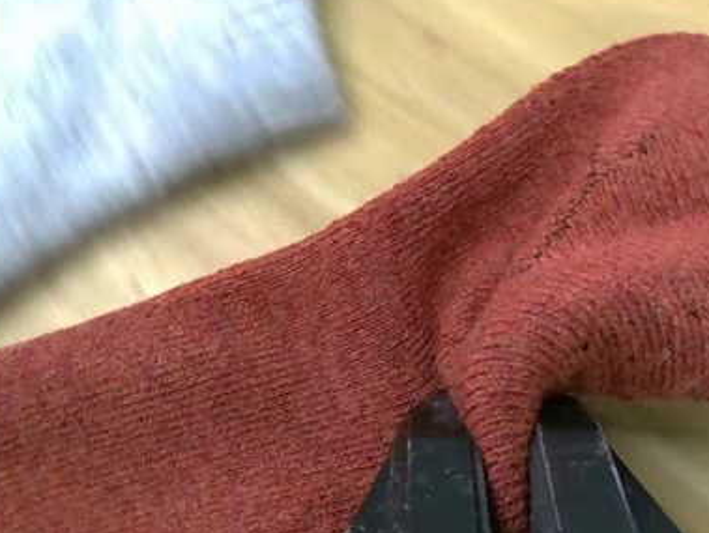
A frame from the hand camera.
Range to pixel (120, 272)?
about 127 mm
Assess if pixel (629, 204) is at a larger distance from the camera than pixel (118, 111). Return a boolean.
false
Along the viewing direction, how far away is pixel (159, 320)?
about 105 mm
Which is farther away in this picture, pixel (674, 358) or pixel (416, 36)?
pixel (416, 36)
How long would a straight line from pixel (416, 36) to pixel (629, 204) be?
about 62 mm
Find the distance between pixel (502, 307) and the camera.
about 87 mm
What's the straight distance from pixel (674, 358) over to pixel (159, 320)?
about 68 mm
